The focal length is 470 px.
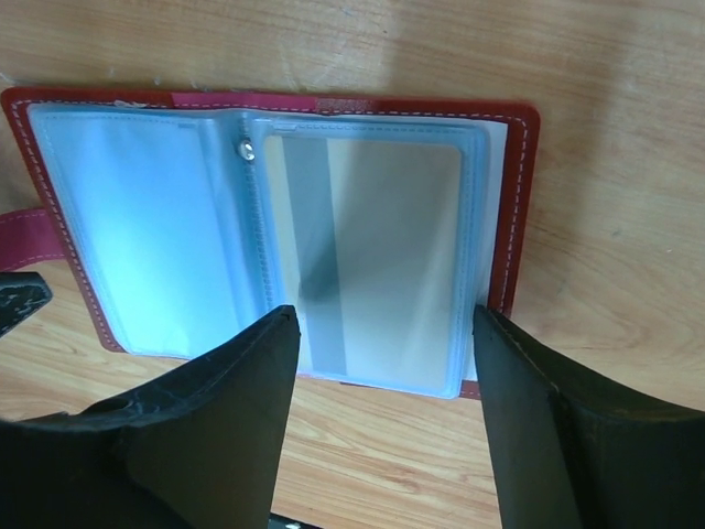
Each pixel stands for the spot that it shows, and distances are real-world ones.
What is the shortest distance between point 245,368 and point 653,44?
0.115m

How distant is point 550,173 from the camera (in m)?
0.123

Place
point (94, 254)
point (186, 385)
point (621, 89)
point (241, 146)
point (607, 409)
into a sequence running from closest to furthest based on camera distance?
point (607, 409), point (186, 385), point (621, 89), point (241, 146), point (94, 254)

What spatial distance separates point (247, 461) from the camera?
0.096m

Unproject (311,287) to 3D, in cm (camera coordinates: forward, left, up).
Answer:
(15.1, 1.3, -0.7)

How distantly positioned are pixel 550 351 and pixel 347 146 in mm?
71

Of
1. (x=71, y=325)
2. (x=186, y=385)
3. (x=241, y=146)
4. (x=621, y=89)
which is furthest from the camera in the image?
(x=71, y=325)

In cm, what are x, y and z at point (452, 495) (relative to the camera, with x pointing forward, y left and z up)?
(20.4, -4.4, -10.1)

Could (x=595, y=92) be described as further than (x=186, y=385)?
Yes

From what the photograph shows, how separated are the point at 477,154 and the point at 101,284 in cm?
13.7

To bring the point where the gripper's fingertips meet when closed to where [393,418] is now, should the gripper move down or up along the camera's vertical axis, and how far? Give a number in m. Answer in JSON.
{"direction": "down", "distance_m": 0.044}

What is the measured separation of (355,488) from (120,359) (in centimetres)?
12.0

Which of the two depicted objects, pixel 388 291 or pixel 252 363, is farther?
pixel 388 291

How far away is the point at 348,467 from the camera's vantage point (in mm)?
213

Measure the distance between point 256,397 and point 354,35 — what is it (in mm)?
90

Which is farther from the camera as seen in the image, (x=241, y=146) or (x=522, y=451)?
(x=241, y=146)

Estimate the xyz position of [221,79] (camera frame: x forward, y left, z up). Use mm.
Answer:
(135, 36, 52)

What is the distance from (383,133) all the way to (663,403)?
0.278ft

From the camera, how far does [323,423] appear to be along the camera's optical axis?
7.93 inches

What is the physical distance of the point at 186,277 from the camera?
0.526ft

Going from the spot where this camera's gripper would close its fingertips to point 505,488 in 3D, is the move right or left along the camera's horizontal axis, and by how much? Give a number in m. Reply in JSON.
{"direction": "right", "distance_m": 0.030}

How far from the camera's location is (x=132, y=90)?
0.143 m

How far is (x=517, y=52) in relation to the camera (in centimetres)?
11.1

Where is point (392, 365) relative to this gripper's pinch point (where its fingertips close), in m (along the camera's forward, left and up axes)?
(0.009, -0.009, -0.017)

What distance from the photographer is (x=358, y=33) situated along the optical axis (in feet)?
0.389

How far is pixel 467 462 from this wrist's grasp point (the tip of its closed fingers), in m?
0.087

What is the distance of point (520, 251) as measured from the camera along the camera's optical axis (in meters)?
0.134
